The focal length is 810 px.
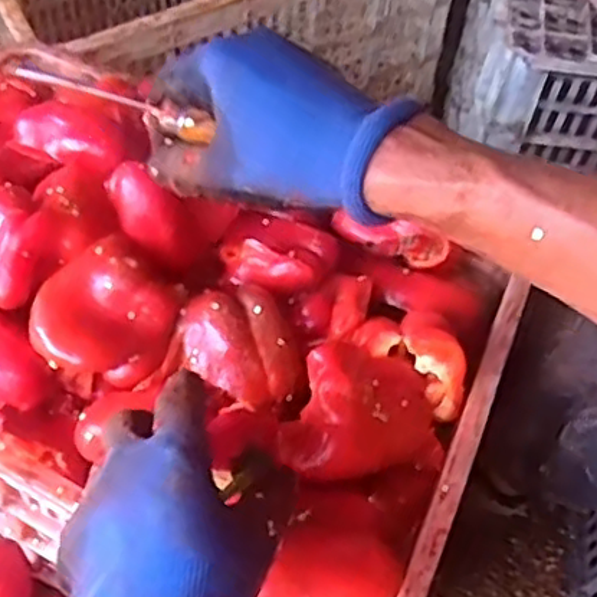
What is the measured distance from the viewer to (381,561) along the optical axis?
468 millimetres

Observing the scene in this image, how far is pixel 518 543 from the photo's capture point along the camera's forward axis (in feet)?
2.666

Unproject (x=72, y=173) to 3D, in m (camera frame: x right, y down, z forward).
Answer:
(-0.165, -0.091, 0.595)

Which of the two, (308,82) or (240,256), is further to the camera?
(240,256)

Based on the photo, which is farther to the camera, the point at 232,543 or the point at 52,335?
the point at 52,335

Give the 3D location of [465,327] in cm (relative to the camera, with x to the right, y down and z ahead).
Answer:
(12.2, 2.2, 59.7)

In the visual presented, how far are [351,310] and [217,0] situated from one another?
42.1 cm

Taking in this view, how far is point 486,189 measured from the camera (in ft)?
1.147

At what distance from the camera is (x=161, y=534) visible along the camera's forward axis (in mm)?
349

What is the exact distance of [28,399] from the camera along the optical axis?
0.517 meters

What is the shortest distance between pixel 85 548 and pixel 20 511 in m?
0.257

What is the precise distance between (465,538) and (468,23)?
2.340ft

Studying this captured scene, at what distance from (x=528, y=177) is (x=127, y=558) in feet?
0.787

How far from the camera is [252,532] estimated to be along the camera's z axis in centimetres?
38.1

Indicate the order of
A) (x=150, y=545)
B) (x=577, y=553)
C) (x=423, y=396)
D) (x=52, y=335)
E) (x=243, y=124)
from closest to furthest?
(x=150, y=545) → (x=243, y=124) → (x=52, y=335) → (x=423, y=396) → (x=577, y=553)

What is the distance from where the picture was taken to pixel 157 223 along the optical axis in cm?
54.5

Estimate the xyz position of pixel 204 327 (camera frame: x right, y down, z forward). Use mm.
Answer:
(-62, 20, 536)

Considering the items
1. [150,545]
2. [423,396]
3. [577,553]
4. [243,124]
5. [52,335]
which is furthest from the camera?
[577,553]

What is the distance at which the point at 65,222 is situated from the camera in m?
0.559

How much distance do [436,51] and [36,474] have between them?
2.633 feet

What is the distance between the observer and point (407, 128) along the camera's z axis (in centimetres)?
38.1

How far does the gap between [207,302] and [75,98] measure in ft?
0.854

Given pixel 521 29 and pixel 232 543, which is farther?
pixel 521 29
